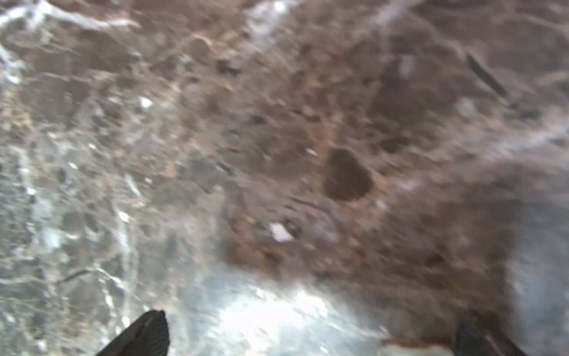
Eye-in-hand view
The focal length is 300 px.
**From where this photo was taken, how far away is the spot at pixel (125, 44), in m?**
0.115 metres, roughly.

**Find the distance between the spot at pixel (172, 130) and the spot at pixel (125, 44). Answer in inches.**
About 1.4 inches.

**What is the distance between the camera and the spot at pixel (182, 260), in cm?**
Somewhere near 12.5 centimetres.

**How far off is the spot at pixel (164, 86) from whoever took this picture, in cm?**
11.4 centimetres or so.

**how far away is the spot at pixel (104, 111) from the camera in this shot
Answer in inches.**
It's roughly 4.9 inches from the lens.

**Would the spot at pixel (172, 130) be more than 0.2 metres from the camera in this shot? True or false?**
false

